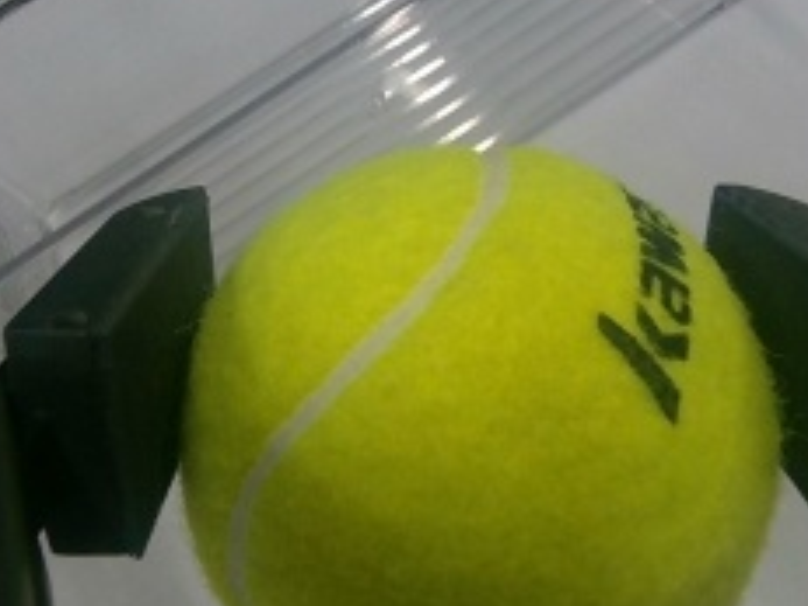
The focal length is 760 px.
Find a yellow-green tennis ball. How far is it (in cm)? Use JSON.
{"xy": [480, 422], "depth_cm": 6.5}
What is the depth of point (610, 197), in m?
0.081
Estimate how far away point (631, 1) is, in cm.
25.8
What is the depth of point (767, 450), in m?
0.078
